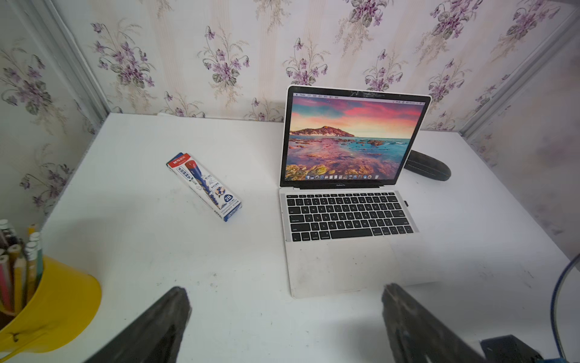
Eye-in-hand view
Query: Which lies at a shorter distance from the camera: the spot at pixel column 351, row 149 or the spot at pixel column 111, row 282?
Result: spot at pixel column 111, row 282
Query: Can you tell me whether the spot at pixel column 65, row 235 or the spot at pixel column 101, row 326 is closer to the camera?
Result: spot at pixel column 101, row 326
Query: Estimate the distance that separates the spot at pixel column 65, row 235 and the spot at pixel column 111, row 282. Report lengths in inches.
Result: 4.9
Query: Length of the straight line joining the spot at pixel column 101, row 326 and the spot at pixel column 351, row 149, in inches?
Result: 19.9
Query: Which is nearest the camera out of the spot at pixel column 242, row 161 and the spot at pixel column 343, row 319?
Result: spot at pixel column 343, row 319
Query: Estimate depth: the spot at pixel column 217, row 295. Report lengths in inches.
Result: 13.1
